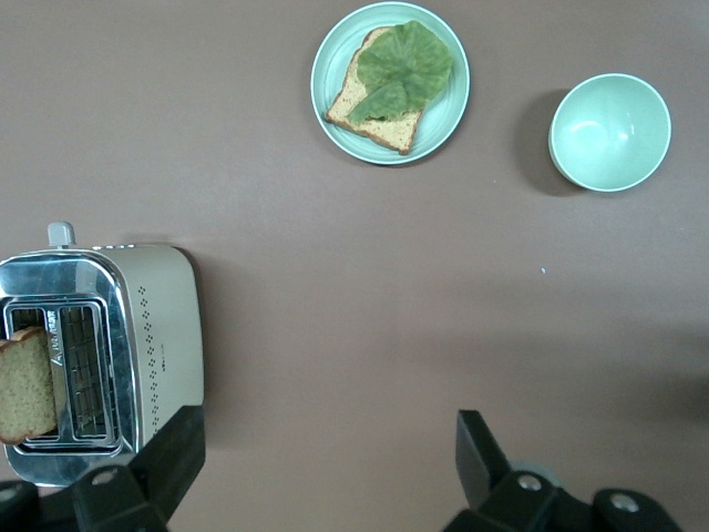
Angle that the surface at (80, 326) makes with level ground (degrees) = 29
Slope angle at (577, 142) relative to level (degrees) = 8
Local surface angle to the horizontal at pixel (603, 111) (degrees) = 28
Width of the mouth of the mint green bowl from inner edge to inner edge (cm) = 12
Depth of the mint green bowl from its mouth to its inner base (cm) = 4
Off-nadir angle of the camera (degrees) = 6
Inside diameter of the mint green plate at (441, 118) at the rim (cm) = 19
